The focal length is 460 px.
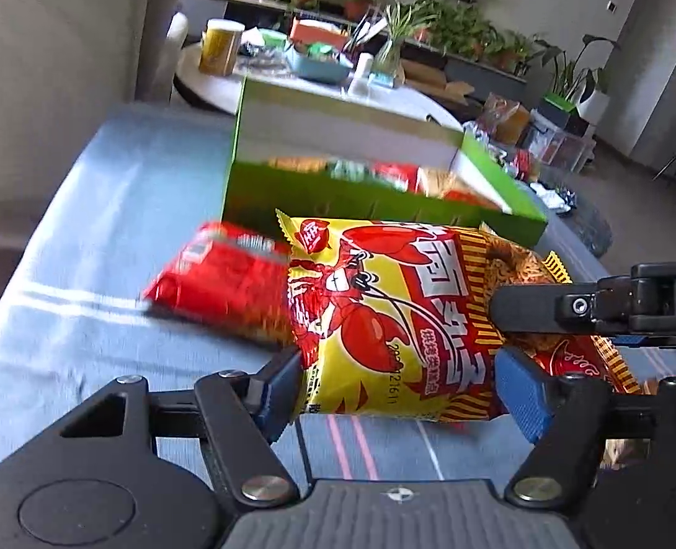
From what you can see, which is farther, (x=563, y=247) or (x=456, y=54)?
(x=456, y=54)

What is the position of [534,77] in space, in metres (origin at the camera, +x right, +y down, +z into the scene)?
(1.323, -1.349, 2.776)

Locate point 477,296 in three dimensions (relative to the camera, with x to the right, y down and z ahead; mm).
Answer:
(47, 8, 153)

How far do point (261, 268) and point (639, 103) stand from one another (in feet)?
15.05

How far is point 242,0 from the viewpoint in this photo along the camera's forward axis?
2.02 meters

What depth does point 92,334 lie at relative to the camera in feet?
0.77

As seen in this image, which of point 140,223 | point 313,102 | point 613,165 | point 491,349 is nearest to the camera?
point 491,349

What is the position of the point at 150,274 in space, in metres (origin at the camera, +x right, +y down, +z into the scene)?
(-0.123, 0.001, 0.287)

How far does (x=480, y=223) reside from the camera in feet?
1.18

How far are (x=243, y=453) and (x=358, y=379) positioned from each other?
0.208ft

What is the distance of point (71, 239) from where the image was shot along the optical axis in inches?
11.25

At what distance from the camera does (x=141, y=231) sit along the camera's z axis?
0.32 m

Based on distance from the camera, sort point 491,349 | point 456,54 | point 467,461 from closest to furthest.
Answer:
point 491,349, point 467,461, point 456,54

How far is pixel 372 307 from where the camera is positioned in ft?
0.47

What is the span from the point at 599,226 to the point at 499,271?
46.67 inches

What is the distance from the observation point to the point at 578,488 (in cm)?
5.8

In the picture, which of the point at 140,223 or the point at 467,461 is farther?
the point at 140,223

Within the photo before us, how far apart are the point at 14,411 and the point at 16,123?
20.88 inches

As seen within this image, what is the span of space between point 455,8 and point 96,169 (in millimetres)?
2734

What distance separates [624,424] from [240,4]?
8.073ft

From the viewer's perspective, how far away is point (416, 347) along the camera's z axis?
0.456 ft

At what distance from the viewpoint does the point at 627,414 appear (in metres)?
0.08

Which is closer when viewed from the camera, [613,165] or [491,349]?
[491,349]
